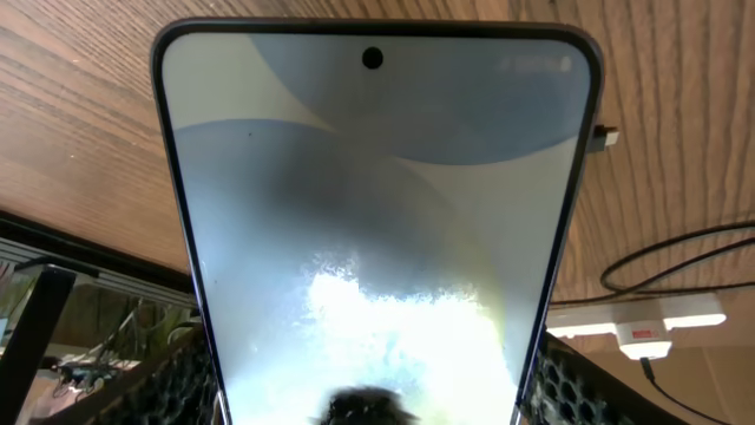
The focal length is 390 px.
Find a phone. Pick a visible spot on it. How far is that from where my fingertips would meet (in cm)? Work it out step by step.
Where the fingertips would meet: pixel (374, 349), depth ≈ 9.5 cm
Phone: pixel (375, 141), depth ≈ 6.0 cm
Ahead = object depth - fingertip depth = 6.0 - 9.5 = -3.5 cm
Right of the fingertips ≈ 0.1 cm
Down from the fingertips ≈ -4.5 cm
Straight-line distance = sqrt(ahead^2 + right^2 + down^2) = sqrt((-3.5)^2 + 0.1^2 + (-4.5)^2) = 5.7 cm
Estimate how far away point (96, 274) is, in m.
0.344
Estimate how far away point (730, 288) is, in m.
0.398
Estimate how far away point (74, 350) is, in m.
1.116
